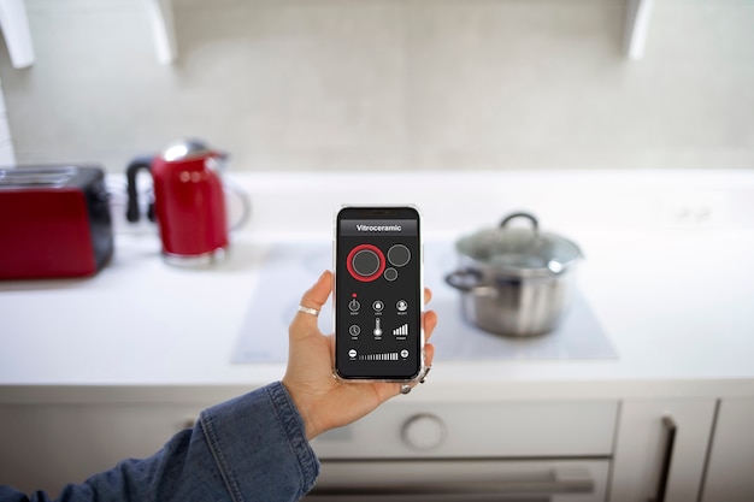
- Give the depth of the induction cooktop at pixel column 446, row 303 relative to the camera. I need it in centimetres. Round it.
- It's about 194 centimetres away.
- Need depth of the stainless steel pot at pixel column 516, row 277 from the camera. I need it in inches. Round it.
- The stainless steel pot at pixel column 516, row 277 sits about 70 inches away.
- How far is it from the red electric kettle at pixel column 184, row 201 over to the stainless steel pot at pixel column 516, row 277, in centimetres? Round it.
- It comes to 66 centimetres.
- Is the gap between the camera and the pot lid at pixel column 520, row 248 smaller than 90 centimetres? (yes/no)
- No.
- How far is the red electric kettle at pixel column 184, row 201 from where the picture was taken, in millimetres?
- Somewhere near 2048 millimetres.
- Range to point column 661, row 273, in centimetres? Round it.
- Its depth is about 205 centimetres.
